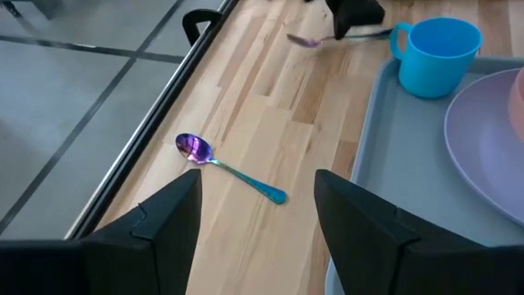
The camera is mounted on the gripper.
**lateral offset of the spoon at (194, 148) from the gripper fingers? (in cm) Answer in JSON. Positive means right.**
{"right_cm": -7.9}

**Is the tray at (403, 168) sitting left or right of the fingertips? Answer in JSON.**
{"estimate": "right"}

